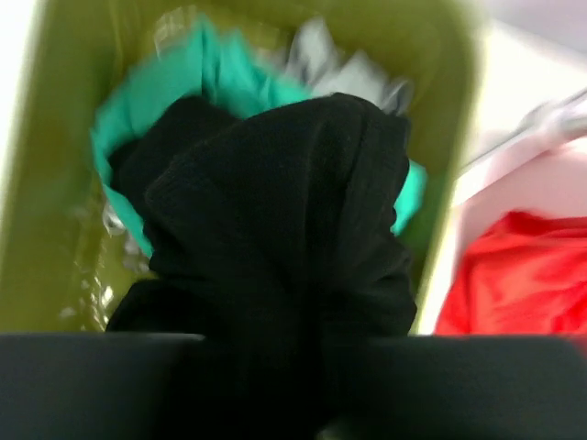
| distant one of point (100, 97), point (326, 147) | point (100, 97) |
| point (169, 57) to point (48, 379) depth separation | 20.8 cm |
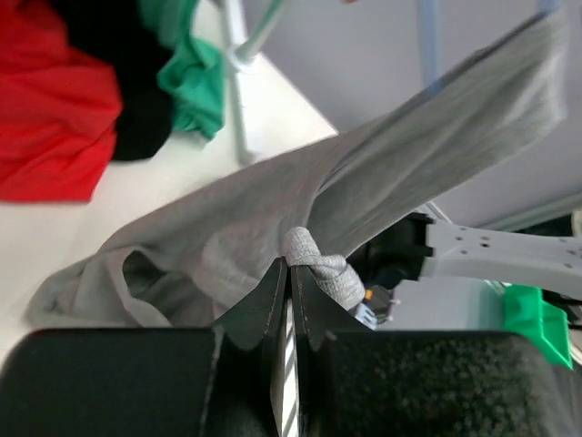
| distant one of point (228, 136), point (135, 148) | point (228, 136) |
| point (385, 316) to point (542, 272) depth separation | 16.8 cm |
